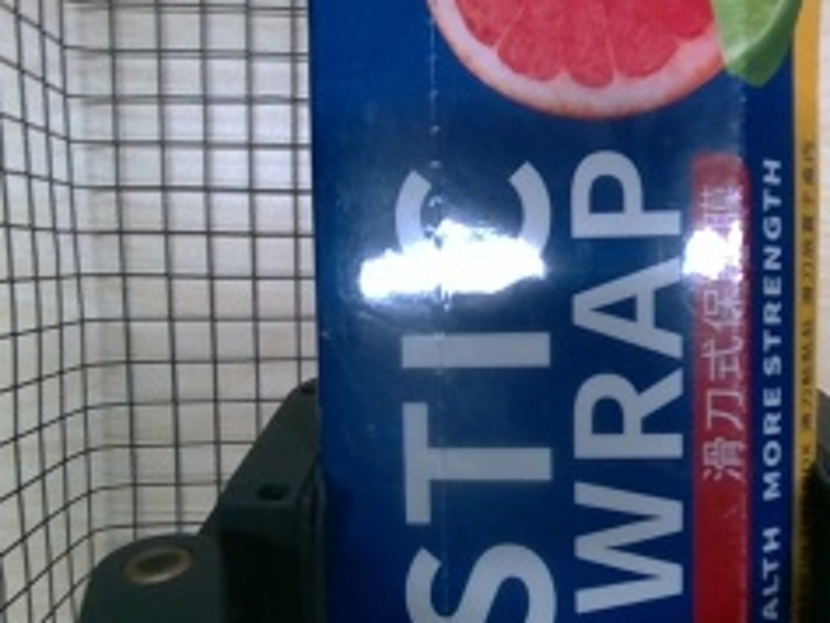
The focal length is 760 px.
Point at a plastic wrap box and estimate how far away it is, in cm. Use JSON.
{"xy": [558, 362], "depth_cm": 7.3}
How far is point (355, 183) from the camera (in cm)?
7.3
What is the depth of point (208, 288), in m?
0.231
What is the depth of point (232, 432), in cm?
23.9
